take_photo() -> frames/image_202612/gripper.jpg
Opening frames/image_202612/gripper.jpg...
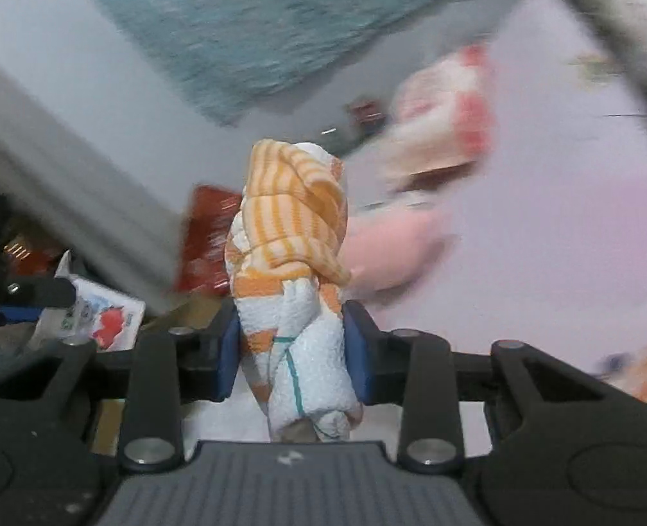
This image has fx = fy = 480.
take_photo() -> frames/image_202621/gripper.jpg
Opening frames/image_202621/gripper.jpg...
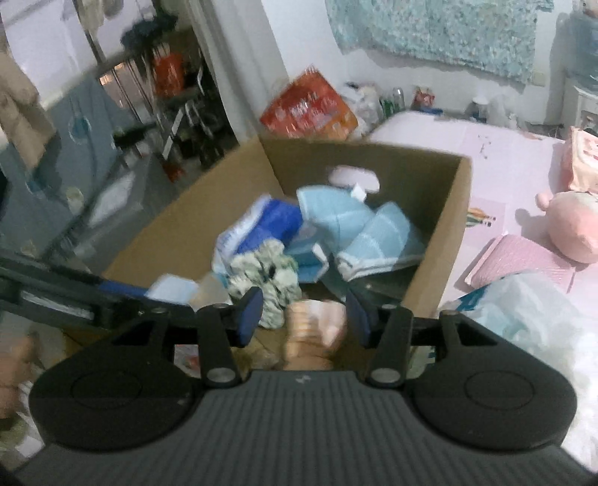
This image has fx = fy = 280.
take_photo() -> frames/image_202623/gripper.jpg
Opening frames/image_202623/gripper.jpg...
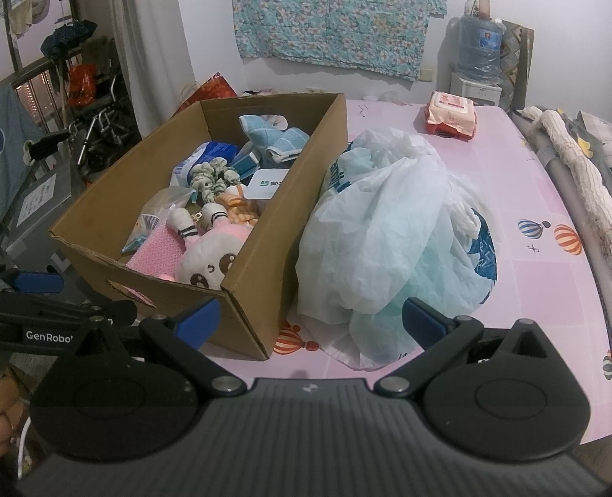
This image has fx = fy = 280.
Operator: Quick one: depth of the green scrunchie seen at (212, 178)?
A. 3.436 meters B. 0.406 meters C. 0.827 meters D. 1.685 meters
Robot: B
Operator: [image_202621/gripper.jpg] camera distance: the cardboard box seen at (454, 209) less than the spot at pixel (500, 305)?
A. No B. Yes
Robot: A
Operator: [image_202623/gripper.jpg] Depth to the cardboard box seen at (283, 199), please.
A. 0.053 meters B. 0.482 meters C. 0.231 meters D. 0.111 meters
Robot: C
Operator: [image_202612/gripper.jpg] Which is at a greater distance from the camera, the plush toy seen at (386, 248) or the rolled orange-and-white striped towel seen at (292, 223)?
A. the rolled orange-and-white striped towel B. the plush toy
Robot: B
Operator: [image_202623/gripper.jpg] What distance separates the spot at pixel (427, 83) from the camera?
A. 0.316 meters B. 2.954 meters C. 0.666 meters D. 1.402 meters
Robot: D
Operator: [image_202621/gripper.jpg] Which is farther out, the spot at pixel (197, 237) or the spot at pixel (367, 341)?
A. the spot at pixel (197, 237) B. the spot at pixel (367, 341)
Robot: A
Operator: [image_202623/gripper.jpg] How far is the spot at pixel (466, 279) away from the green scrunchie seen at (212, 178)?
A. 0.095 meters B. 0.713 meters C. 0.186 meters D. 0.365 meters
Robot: D
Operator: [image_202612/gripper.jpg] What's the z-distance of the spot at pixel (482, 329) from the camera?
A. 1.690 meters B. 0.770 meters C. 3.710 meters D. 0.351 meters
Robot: D
